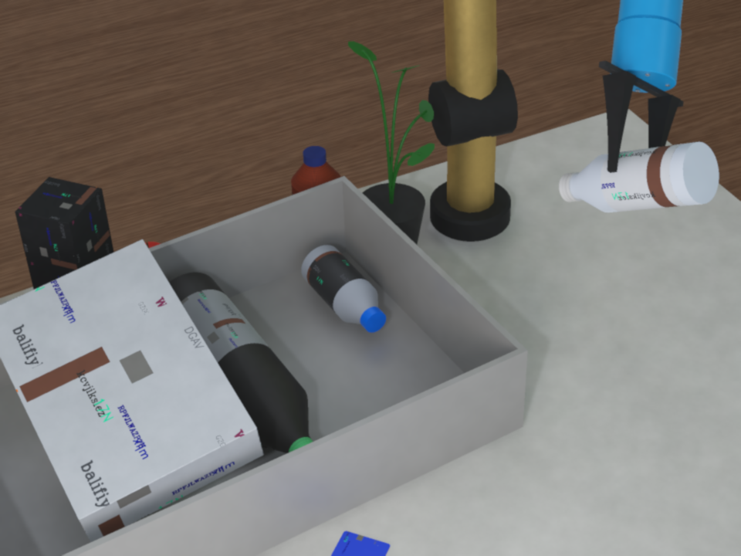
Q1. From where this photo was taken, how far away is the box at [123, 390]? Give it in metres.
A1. 1.42 m

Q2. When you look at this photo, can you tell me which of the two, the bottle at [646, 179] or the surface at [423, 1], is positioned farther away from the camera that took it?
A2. the surface at [423, 1]

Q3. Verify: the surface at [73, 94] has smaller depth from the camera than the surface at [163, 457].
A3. no

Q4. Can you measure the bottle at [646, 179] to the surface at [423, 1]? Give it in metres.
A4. 3.08 m

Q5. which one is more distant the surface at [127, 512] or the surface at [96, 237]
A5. the surface at [96, 237]

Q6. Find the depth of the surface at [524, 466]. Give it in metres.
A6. 1.53 m

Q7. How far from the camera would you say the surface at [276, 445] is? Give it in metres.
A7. 1.49 m

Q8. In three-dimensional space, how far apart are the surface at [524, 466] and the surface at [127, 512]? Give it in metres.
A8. 0.45 m

